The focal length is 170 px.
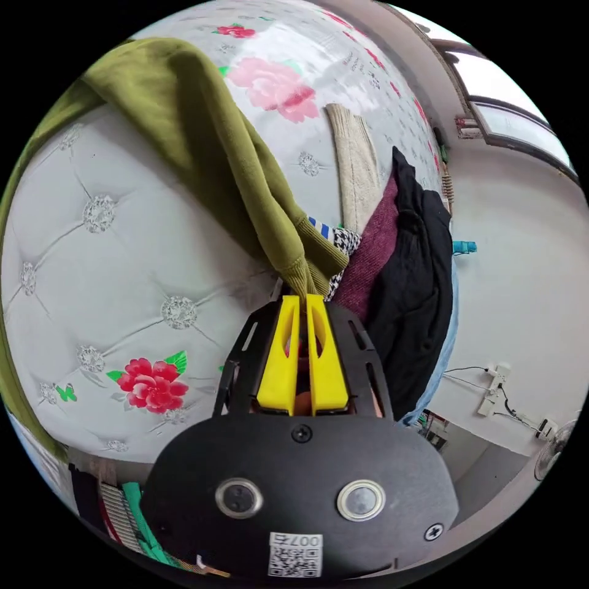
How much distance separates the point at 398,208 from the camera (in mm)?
373

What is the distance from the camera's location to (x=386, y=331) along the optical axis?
29.6 centimetres

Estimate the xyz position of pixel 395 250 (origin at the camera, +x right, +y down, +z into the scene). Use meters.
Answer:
(0.241, -0.123, 0.360)

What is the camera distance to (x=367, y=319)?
1.001ft

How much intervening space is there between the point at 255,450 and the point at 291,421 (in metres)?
0.015

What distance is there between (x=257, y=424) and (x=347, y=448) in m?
0.030

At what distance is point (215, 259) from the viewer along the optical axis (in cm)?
18.2

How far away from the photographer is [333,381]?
2.58 inches

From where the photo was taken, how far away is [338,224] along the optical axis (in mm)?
301

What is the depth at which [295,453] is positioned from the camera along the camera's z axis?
0.128ft

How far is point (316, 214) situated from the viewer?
0.268 m

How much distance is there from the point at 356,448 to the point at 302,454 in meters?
0.017

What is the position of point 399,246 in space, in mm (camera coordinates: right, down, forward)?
(254, -132, 360)

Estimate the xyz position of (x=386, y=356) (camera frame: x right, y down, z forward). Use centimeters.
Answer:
(17.8, 10.7, 29.7)

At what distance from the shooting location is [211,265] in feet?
0.597
